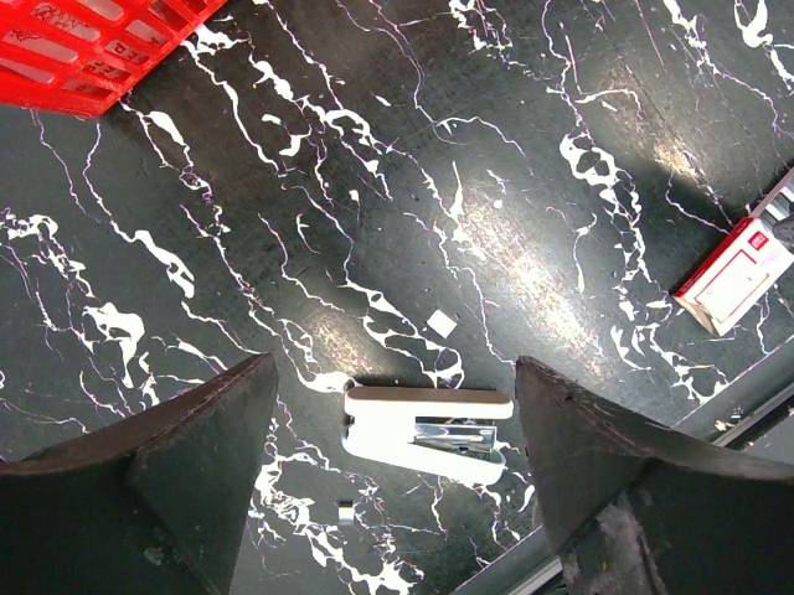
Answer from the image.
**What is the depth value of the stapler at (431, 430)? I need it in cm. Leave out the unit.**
30.0

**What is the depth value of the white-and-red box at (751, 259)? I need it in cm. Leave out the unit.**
30.4

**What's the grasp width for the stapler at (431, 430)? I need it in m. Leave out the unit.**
0.050

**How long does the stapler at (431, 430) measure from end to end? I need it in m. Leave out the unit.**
0.096

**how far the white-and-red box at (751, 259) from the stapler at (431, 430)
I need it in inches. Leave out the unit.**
9.1

